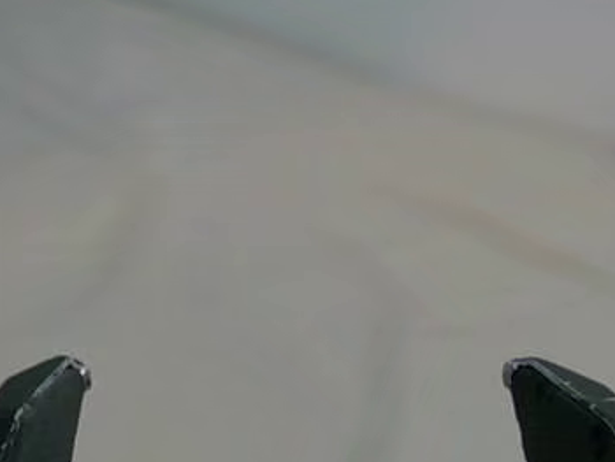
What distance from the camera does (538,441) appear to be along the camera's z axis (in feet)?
0.334

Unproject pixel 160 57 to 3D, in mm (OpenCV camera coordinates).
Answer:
(-180, -212, 886)

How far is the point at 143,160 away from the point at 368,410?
375 mm

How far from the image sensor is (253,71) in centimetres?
91.6

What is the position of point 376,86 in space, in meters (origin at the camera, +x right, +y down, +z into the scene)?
(0.090, -0.188, 0.970)

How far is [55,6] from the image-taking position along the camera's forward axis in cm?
91.1

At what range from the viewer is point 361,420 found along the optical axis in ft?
1.811

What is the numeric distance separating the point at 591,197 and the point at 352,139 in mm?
303

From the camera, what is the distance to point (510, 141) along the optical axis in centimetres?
95.8

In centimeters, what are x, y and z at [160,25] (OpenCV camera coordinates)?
(-19.1, -26.5, 94.1)

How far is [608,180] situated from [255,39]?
49.3cm

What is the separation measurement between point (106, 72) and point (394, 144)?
35.1 centimetres

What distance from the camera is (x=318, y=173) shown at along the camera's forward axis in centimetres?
81.7

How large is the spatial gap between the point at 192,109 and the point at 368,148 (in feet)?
0.691

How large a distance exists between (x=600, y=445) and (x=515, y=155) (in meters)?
0.888

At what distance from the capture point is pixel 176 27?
3.109 feet

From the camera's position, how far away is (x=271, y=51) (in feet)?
3.160

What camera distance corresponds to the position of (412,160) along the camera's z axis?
87.0cm

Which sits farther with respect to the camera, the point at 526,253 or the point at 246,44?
the point at 246,44

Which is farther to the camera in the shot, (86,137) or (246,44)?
(246,44)
